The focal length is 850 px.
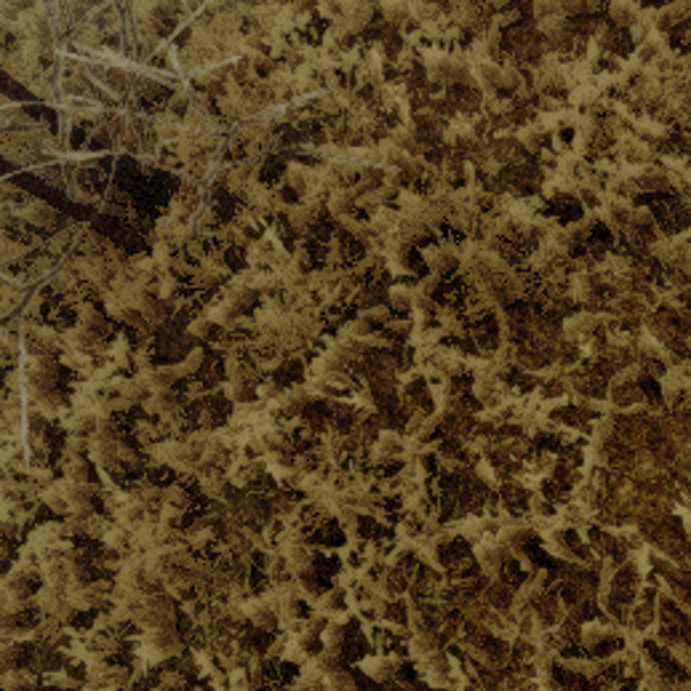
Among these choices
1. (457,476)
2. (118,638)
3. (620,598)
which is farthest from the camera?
(118,638)

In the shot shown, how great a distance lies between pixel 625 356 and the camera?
183 inches

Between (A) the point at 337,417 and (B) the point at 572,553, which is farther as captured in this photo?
(A) the point at 337,417

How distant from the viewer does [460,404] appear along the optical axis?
484cm

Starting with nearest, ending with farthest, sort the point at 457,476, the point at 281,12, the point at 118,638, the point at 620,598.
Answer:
the point at 620,598 < the point at 457,476 < the point at 118,638 < the point at 281,12

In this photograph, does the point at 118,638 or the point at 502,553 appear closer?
the point at 502,553

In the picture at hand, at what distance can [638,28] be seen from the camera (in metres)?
4.75

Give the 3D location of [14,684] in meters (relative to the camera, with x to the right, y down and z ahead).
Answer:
(-1.88, 1.84, 5.05)

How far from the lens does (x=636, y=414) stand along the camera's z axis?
15.0ft

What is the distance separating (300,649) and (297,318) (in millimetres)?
1577

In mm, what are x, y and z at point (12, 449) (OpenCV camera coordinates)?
(-2044, 623, 5199)

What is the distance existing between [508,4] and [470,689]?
3766mm

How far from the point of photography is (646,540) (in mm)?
4422

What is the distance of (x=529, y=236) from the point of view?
4.76 m

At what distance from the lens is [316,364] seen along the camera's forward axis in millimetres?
4889

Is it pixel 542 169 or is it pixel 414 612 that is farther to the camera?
pixel 542 169

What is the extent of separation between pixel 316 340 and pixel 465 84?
1.82m

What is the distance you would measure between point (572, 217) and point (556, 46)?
1103 mm

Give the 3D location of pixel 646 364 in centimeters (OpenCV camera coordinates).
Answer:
(140, 2, 460)

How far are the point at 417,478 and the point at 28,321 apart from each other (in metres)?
2.80

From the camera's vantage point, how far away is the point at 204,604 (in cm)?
505

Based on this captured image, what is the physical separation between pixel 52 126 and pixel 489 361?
9.51 ft

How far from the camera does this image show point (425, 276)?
200 inches
